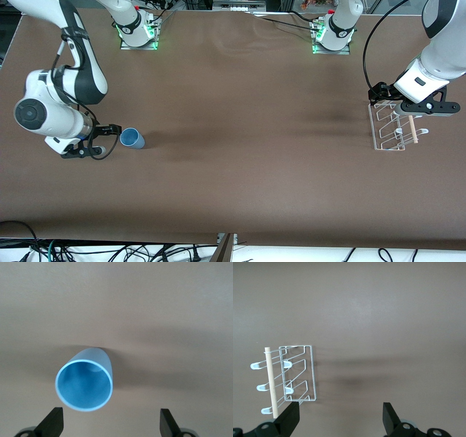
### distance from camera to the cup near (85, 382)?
29.8 cm

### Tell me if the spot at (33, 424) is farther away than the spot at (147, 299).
Yep

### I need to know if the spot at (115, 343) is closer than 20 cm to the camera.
Nope

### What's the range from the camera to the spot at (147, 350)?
31.9 cm

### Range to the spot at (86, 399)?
26.1 cm

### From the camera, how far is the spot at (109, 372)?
23.1 cm

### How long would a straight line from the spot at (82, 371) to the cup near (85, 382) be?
2.7 cm

